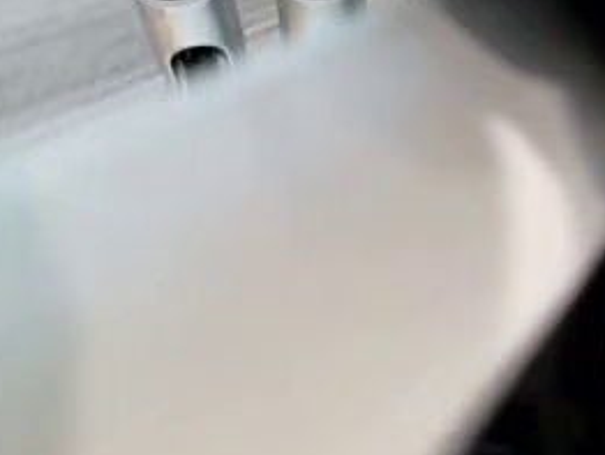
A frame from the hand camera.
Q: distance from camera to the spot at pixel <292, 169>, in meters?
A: 0.067 m.
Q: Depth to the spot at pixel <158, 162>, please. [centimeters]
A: 6.6 cm.
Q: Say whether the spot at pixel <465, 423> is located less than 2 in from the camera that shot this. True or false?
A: False.
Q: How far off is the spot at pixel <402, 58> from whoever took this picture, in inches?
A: 2.8 in.
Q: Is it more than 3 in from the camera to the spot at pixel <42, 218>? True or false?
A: False.
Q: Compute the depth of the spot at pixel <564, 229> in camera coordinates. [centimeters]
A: 6.8 cm.
